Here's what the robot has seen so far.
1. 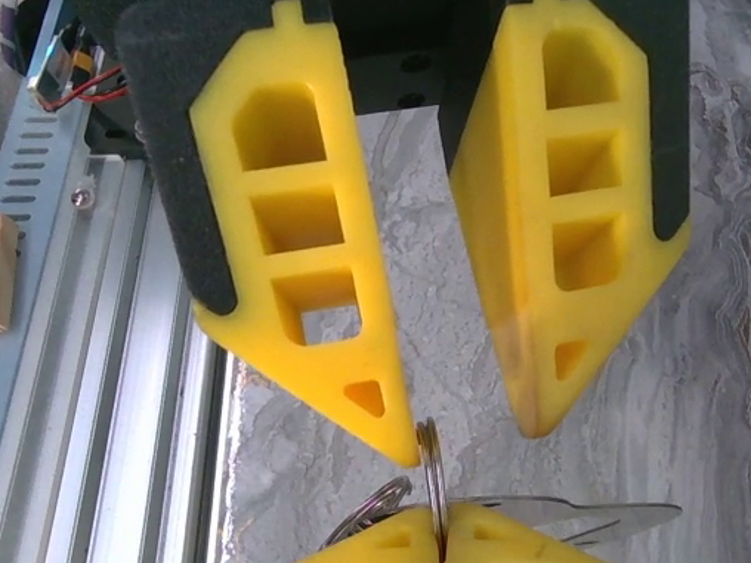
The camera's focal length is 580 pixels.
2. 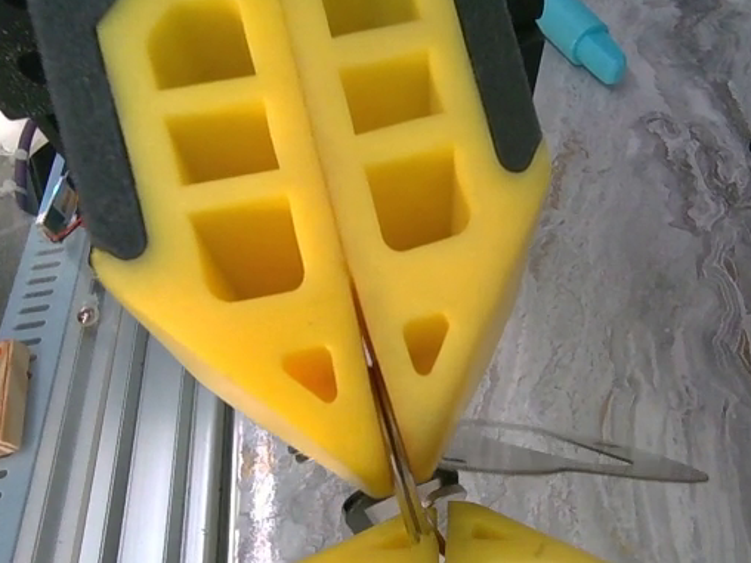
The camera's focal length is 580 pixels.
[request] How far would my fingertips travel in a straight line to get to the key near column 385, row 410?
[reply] 0.039 m.
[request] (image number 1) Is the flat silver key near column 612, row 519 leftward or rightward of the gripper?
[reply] Right.
